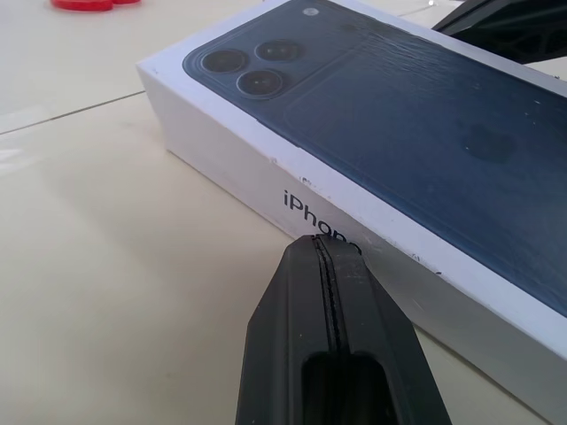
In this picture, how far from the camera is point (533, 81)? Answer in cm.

11.1 centimetres

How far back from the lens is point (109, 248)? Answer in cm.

12.3 centimetres

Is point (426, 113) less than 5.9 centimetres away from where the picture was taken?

no

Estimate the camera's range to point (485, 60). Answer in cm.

11.7 centimetres

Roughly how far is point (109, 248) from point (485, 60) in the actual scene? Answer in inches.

5.7 inches

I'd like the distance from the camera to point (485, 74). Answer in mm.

112 millimetres

